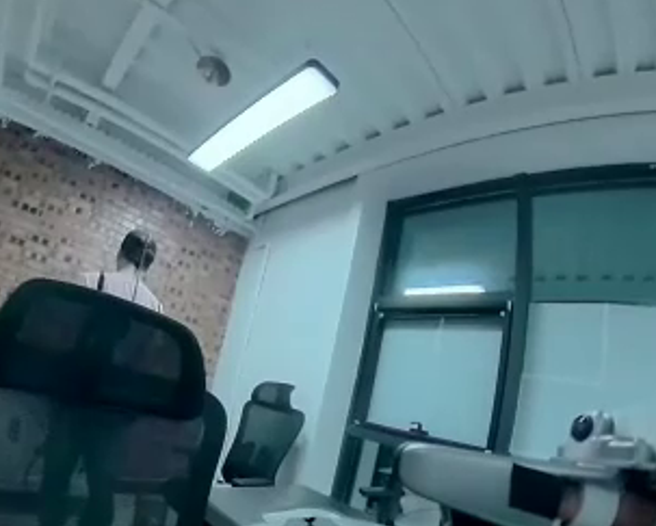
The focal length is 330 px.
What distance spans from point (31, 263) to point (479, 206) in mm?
3079

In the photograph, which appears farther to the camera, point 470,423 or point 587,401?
point 470,423

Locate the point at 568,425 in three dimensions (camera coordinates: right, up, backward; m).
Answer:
(1.193, -0.706, -1.253)

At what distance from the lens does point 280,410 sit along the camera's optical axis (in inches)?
71.15

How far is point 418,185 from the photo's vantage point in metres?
2.414

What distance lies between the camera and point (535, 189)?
1975mm

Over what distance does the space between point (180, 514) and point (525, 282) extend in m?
1.901

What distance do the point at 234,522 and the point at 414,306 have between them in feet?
5.534

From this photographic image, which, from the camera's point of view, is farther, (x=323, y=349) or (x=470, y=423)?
(x=323, y=349)

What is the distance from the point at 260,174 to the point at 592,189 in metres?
2.532

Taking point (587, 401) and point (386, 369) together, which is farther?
point (386, 369)

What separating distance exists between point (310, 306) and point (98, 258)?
1.645m

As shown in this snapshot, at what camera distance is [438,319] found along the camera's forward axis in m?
1.977

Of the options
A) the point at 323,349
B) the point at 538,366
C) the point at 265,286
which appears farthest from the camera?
the point at 265,286

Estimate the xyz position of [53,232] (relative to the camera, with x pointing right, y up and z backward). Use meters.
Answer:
(-1.939, 0.342, -1.997)

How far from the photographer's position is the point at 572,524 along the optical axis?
0.303 feet

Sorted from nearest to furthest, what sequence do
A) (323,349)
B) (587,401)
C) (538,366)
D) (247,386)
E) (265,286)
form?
1. (587,401)
2. (538,366)
3. (323,349)
4. (247,386)
5. (265,286)

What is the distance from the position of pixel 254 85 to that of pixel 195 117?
61.7 cm

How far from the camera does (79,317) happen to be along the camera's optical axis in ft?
1.369

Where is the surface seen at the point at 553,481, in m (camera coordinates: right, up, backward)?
(0.098, -0.085, -0.101)

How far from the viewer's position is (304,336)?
7.134 ft

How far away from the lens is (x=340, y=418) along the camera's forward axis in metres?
1.902

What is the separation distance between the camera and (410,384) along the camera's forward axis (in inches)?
74.24
